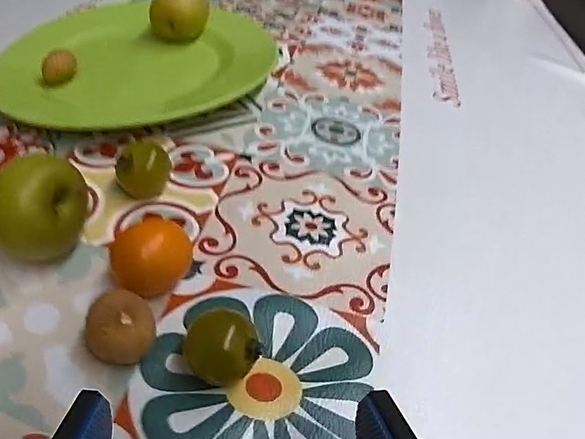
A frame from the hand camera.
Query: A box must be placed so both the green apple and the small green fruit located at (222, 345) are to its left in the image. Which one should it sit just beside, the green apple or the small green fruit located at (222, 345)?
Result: the small green fruit
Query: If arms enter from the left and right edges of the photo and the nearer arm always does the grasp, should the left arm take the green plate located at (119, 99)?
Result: yes
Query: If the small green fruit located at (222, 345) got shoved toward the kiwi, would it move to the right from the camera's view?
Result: no
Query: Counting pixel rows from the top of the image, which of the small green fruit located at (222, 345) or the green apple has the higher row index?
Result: the small green fruit
